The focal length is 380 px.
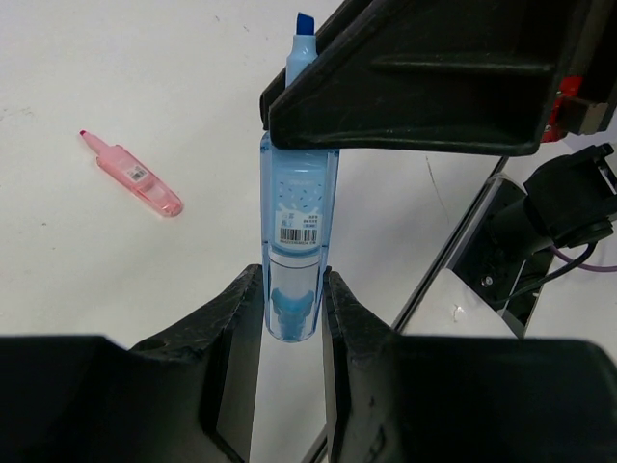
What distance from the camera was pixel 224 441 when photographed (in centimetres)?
7.9

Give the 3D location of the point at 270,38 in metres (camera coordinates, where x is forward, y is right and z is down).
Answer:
(0.494, -0.050, -0.258)

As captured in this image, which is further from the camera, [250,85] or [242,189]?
[250,85]

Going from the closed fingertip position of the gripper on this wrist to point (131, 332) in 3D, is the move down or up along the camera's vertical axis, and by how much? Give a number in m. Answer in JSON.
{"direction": "down", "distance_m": 0.058}

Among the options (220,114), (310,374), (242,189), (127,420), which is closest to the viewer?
(127,420)

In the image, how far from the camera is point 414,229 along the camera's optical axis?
437 millimetres

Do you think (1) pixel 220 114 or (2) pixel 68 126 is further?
(1) pixel 220 114

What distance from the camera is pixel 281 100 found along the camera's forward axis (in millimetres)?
110

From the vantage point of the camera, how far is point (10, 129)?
321 millimetres

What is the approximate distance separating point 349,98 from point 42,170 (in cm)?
31.4

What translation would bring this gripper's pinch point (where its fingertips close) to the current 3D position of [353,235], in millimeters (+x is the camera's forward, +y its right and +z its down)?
(254, 54, -16)

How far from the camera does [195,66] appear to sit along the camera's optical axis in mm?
427

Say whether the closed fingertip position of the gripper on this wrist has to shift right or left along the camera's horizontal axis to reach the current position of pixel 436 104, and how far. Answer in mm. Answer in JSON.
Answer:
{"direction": "right", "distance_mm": 45}

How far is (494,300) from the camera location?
0.423 metres

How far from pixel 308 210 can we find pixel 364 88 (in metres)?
0.042

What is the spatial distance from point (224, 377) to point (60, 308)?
0.262 metres

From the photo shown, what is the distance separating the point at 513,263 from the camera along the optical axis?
0.456m

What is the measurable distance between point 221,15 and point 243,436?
1.680 ft

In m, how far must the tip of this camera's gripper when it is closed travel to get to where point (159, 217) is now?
0.227

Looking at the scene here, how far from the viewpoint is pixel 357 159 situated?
45.3cm

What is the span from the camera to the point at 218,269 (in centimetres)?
33.5

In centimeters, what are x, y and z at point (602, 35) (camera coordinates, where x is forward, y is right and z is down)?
(10.1, 7.9, -5.4)

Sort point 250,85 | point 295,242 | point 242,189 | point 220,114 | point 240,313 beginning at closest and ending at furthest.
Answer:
point 240,313
point 295,242
point 242,189
point 220,114
point 250,85

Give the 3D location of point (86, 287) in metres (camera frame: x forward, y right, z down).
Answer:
(0.291, -0.172, 0.041)

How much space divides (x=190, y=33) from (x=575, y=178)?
0.446 meters

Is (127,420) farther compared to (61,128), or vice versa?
(61,128)

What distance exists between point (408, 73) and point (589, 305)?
1.754 ft
